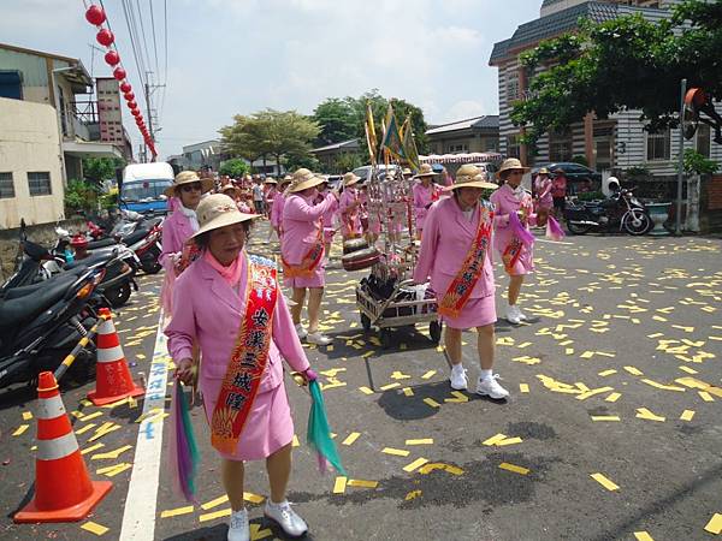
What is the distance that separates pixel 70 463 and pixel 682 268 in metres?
9.51

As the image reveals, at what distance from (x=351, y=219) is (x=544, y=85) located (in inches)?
416

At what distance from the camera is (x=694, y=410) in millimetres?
4297

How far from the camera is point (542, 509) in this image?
10.4 feet

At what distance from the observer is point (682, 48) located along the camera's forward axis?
15008mm

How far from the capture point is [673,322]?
657 centimetres

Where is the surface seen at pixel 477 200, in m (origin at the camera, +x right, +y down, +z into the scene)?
(0.94, -0.57, 4.82)

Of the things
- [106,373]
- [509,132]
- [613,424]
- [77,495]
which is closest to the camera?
[77,495]

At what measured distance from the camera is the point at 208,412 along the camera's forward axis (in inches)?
114

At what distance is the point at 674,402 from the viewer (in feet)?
14.6

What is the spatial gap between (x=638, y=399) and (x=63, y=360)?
4839 millimetres

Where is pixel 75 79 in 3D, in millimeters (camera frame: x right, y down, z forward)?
(-14417, -9622, 30156)

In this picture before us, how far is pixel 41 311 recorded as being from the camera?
5273mm

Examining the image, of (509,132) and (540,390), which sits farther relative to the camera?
(509,132)

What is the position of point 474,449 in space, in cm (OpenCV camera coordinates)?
(74, 116, 389)

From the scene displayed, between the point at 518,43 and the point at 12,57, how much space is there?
24.6m

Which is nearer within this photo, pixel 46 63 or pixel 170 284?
pixel 170 284

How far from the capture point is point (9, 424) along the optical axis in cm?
478

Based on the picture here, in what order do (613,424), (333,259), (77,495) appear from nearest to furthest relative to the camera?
(77,495) → (613,424) → (333,259)

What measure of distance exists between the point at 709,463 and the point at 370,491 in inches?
79.6

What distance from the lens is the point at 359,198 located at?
30.7 ft

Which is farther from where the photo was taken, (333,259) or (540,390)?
(333,259)

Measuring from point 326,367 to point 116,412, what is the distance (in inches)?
74.2
